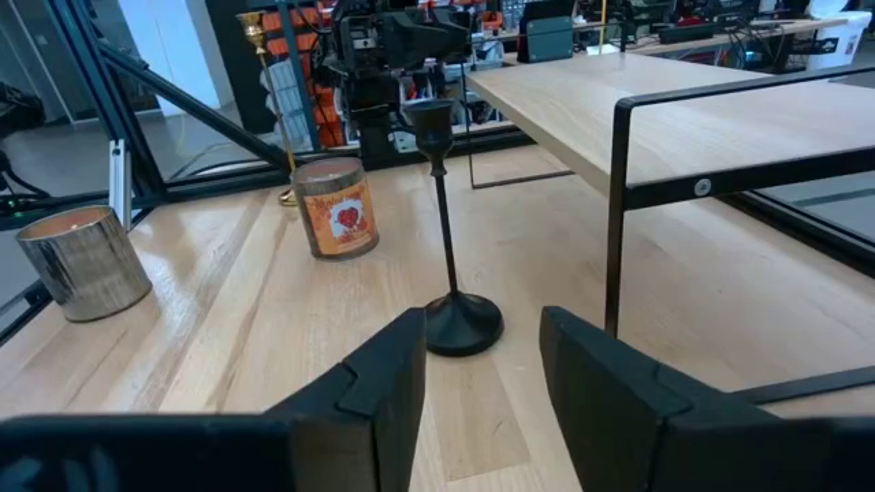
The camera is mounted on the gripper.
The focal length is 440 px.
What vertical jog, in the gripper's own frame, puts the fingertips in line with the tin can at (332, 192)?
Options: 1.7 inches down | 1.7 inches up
1.7 inches down
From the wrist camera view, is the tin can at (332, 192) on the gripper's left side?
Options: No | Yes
Yes
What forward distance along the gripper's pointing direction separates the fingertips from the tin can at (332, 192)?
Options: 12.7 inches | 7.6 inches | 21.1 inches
12.7 inches
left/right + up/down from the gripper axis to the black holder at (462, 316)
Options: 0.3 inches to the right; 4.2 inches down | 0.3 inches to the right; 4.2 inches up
0.3 inches to the right; 4.2 inches down
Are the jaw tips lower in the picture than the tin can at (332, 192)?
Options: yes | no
yes
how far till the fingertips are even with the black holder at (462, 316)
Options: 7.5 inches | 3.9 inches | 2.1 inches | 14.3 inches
7.5 inches
